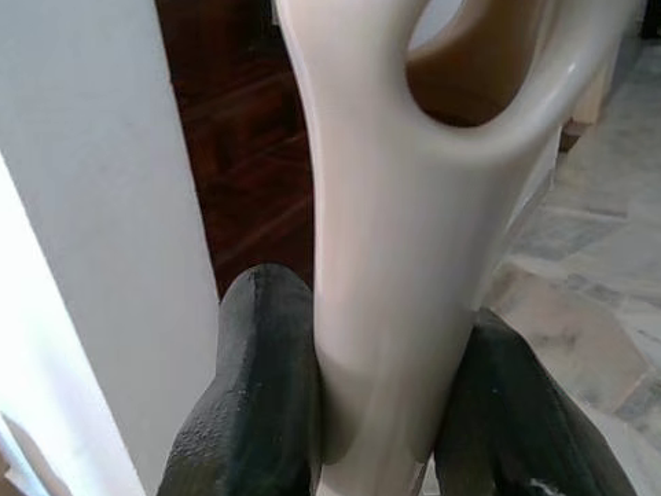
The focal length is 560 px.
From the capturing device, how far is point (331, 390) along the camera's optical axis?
75mm

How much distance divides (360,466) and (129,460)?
1.717 ft

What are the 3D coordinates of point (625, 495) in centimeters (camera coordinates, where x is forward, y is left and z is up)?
(5.9, -3.2, -2.7)

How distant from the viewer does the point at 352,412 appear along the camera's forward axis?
0.076m

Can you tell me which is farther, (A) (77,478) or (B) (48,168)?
(A) (77,478)

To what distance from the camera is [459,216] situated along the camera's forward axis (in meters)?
0.058

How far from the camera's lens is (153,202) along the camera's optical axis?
47.5cm

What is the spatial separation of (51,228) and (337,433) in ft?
1.284

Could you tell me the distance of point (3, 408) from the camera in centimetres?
73.7

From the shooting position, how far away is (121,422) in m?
0.509

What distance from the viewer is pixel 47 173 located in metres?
0.397

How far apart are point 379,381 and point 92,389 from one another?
0.487 meters

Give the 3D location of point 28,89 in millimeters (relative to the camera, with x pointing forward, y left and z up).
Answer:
(371, 200, 104)

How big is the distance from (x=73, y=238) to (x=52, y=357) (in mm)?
160

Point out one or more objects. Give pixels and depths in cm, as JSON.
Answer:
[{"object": "broom", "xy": [395, 212], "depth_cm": 5.8}]

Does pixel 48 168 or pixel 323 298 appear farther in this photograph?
pixel 48 168

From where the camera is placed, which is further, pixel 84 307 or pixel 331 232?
pixel 84 307

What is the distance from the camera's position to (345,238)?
0.204 ft
